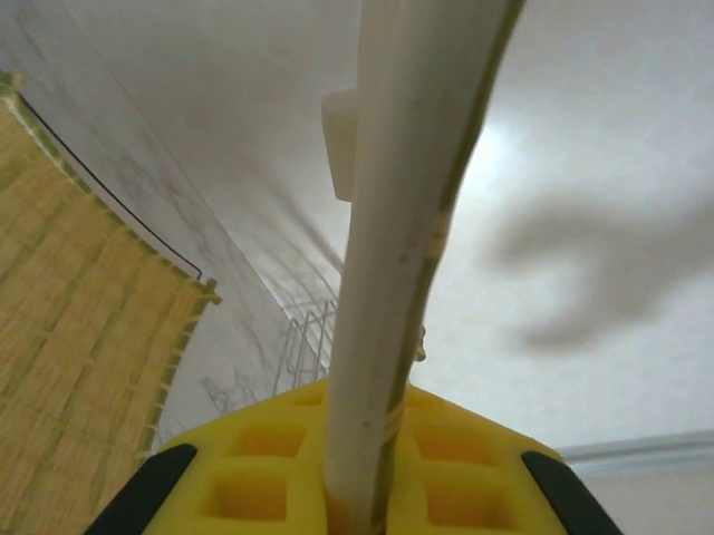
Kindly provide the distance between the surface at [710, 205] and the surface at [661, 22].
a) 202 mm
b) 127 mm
a

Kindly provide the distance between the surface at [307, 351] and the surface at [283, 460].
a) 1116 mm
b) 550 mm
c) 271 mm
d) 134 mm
b

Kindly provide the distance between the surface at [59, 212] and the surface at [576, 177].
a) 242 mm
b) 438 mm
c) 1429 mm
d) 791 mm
b

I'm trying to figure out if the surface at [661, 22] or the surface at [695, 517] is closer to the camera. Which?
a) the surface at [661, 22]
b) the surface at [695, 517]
a

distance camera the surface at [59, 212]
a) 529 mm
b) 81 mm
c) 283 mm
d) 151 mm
c

